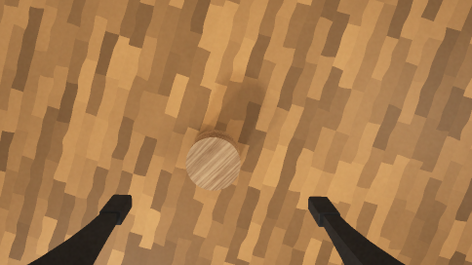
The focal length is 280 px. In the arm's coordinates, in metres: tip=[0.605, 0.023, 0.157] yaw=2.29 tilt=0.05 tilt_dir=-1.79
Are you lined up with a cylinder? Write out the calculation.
Cylinder: pixel (214, 160)
Spot straight below the gripper: (223, 163)
Error right in the image ≈ -0.007 m
Error up in the image ≈ 0.003 m
Image right, in the arm's axes = (cos(yaw), sin(yaw)) = (cos(2.29), sin(2.29)) = (-0.659, 0.752)
Image up, in the arm's axes = (-sin(yaw), cos(yaw)) = (-0.752, -0.659)
Move = error right × image right + error up × image up = -0.007 × (-0.659, 0.752) + 0.003 × (-0.752, -0.659) = (0.002, -0.007) m
New position = tip + move = (0.605, 0.023) + (0.002, -0.007) = (0.607, 0.016) m
Length of the move = √(0.002² + (-0.007)²) = 0.007 m
Lined up (within 0.02 m)? 0.007 < 0.02, so yes
